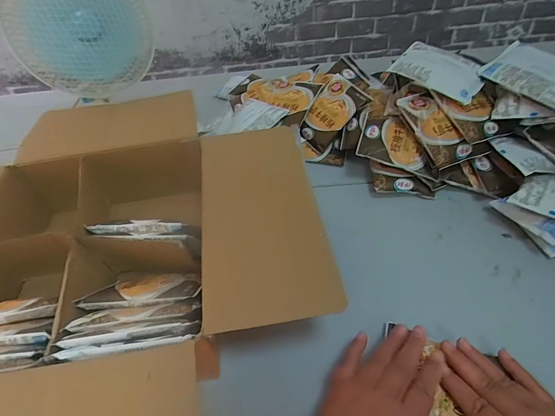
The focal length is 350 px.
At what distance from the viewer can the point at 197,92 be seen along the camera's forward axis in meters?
1.12

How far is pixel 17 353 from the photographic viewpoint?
12.50 inches

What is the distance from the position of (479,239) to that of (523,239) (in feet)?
0.20

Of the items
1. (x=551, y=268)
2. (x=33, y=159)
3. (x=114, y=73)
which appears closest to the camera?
(x=551, y=268)

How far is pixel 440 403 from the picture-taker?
0.33 metres

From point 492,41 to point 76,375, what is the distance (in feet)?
4.45

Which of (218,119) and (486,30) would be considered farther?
(486,30)

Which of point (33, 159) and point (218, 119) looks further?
point (218, 119)

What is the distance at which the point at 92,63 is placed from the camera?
614mm

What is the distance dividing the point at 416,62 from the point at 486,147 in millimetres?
169

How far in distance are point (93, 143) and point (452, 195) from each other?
56.7cm

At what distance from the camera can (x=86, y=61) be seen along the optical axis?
0.61m

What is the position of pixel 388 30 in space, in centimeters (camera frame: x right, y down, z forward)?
(33.9, -54.1, 105.3)

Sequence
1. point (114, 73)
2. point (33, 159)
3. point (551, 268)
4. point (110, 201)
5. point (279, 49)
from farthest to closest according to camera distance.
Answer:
1. point (279, 49)
2. point (114, 73)
3. point (110, 201)
4. point (33, 159)
5. point (551, 268)

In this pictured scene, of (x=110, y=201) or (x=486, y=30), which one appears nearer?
(x=110, y=201)

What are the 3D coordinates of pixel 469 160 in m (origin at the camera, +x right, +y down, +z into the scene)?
(0.309, -0.076, 0.555)

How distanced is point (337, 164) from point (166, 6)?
27.40 inches

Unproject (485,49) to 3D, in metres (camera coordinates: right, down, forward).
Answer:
(0.666, -0.508, 1.105)

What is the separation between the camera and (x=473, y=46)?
3.681 feet

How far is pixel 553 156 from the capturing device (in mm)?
484

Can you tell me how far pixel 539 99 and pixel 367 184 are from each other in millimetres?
258

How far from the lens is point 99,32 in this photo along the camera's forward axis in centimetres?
60.4

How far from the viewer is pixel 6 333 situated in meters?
0.34
